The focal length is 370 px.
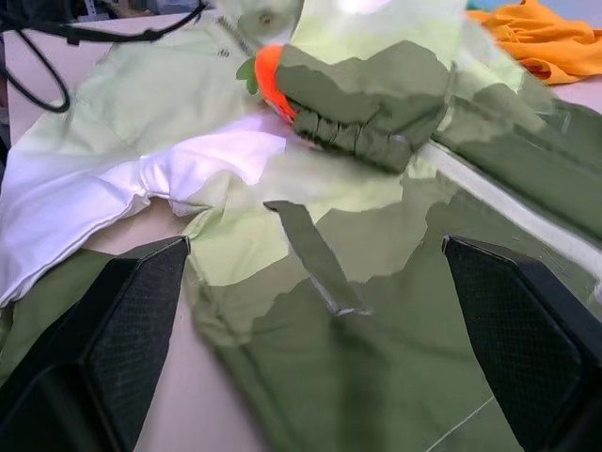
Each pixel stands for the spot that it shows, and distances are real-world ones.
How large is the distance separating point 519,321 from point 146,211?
0.187 metres

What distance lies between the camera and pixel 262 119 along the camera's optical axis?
10.95 inches

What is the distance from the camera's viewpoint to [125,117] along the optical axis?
0.278 meters

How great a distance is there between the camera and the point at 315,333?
0.508ft

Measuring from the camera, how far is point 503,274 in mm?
74

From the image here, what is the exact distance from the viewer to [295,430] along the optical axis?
13.1 cm

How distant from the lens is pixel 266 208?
0.690ft

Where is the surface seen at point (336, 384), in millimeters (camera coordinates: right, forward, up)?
(15, 141, -60)

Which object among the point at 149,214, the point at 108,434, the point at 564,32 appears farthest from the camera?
the point at 564,32

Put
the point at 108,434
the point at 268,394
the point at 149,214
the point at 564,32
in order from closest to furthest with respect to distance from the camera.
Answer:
the point at 108,434, the point at 268,394, the point at 149,214, the point at 564,32

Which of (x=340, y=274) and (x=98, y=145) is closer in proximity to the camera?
(x=340, y=274)

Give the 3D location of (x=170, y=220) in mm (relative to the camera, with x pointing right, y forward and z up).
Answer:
(-69, 204, 3)

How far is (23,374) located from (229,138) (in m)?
0.198

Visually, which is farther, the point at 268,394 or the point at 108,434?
the point at 268,394

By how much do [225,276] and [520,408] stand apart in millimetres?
130

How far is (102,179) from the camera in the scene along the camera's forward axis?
0.211 meters

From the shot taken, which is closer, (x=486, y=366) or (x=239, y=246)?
(x=486, y=366)

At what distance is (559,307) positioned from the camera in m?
0.062

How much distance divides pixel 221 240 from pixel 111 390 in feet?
0.426

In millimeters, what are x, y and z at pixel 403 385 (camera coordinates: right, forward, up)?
(41, 141, -61)

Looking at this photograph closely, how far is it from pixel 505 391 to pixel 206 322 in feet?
0.385

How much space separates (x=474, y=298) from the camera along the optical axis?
8.5cm

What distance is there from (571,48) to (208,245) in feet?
1.608
